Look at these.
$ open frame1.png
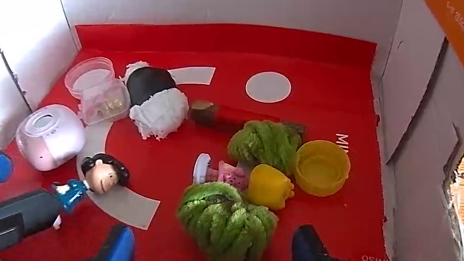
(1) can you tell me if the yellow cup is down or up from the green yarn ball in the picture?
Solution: up
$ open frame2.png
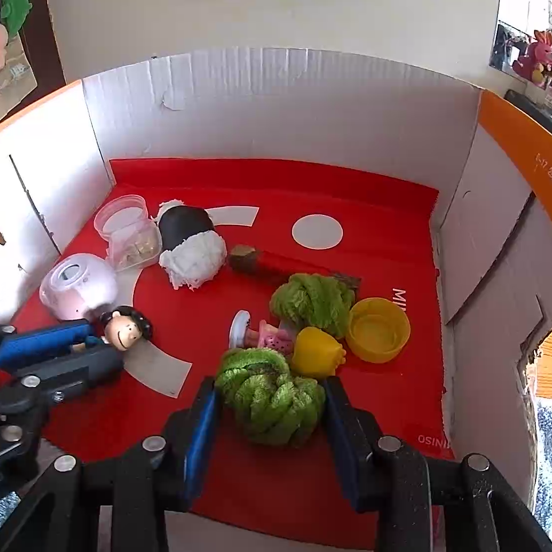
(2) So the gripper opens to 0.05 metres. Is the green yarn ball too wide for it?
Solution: No
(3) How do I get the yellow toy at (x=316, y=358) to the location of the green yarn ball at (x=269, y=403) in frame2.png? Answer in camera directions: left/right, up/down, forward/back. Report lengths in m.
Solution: left by 0.019; down by 0.012; back by 0.019
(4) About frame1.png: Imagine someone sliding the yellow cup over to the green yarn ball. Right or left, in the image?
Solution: left
